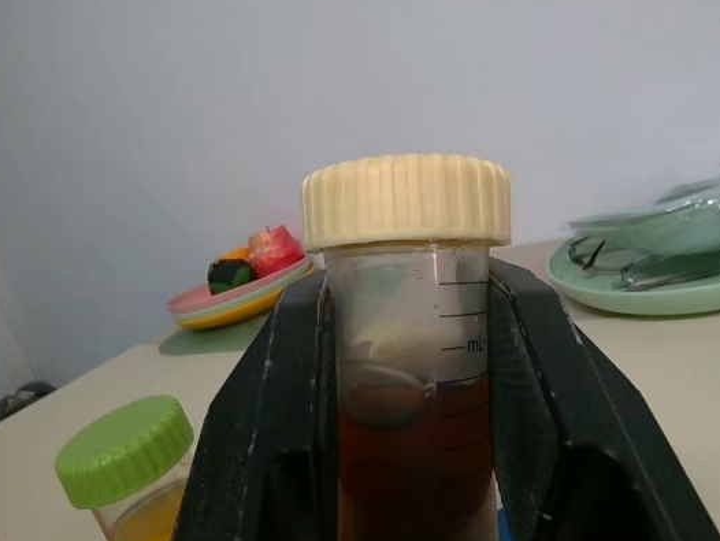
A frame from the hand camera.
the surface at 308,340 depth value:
7 cm.
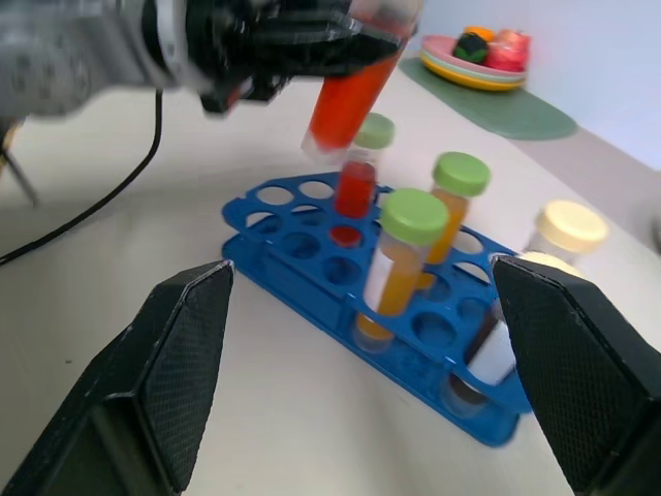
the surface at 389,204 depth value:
20 cm.
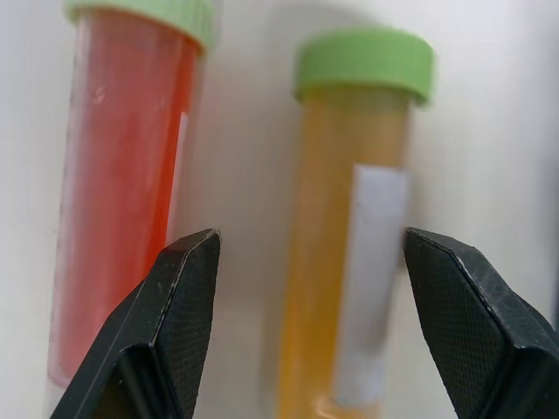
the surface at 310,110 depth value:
9 cm.
